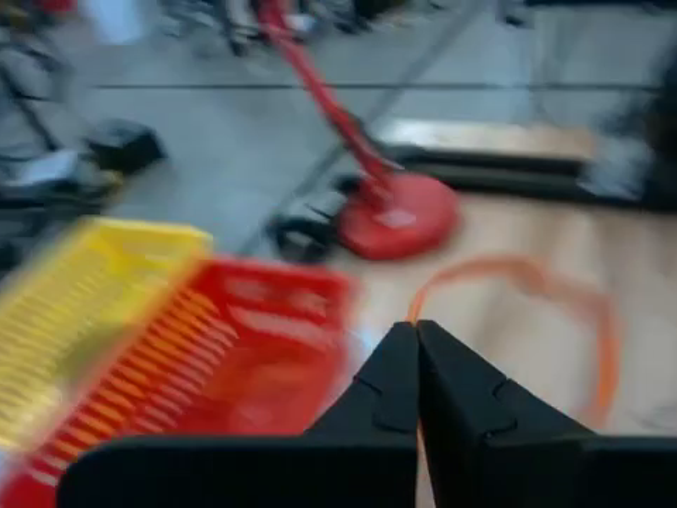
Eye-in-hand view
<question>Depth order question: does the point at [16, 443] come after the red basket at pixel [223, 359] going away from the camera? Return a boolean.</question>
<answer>False</answer>
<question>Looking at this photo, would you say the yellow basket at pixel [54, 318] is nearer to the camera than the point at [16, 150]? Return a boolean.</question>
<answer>True</answer>
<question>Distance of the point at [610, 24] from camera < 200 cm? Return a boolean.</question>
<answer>False</answer>
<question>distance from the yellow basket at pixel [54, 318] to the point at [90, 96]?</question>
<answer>4992 mm</answer>
